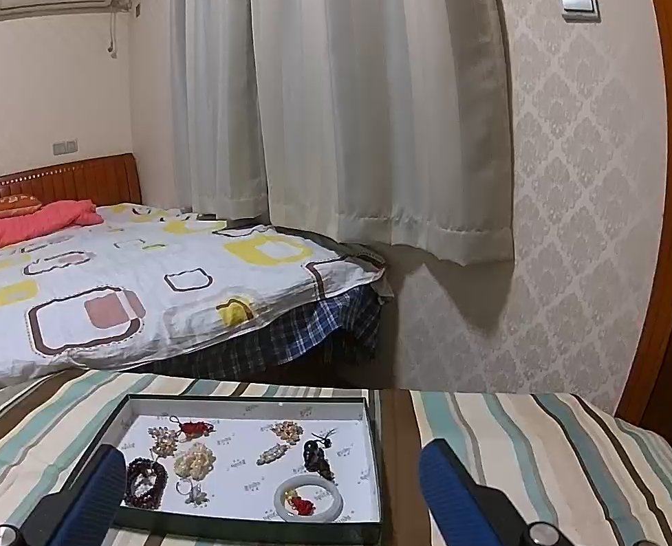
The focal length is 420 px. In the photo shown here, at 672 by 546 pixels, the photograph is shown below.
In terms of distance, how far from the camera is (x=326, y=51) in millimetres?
1005

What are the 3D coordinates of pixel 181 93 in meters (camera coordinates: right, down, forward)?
(-0.643, -0.823, 1.671)

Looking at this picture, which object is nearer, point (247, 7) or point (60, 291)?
point (60, 291)

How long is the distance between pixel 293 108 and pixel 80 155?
194.2 cm

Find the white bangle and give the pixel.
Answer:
[309, 498]

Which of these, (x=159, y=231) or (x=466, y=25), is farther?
(x=159, y=231)

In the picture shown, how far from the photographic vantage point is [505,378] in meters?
0.96

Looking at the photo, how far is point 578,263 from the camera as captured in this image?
790mm

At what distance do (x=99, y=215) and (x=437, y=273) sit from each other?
1.84 meters

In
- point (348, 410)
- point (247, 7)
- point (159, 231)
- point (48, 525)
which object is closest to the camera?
point (48, 525)

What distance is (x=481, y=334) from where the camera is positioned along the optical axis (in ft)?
3.26

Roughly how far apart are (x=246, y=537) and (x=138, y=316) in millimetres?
632

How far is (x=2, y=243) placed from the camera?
1.64 metres

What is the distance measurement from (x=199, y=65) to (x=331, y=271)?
1.06 meters

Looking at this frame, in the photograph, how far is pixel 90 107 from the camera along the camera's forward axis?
2326mm

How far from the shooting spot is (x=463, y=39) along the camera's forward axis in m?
0.77

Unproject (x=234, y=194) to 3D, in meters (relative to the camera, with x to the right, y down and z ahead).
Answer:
(-0.353, -0.286, 1.460)

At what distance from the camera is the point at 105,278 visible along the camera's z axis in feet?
3.16
